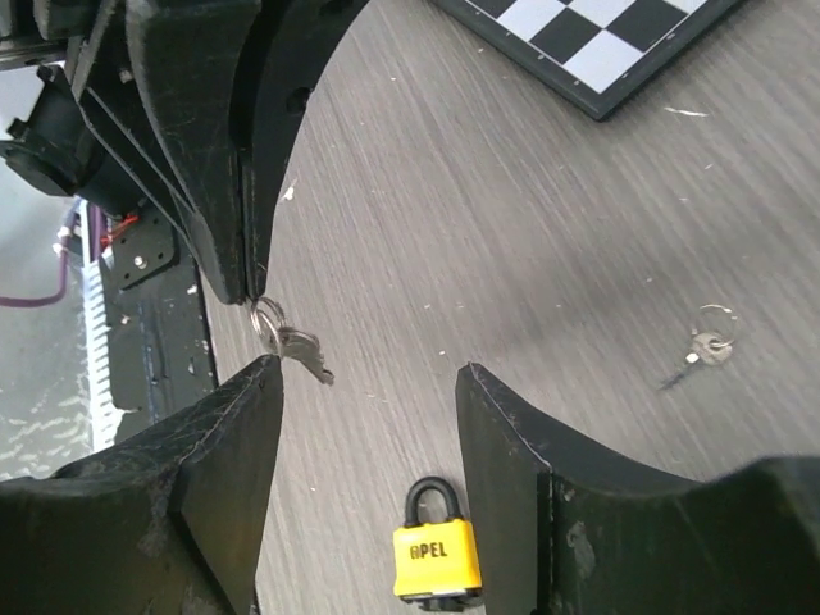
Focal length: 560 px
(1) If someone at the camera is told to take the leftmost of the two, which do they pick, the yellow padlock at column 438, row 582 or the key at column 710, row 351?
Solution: the yellow padlock
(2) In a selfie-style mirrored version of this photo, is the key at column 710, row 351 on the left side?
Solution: yes
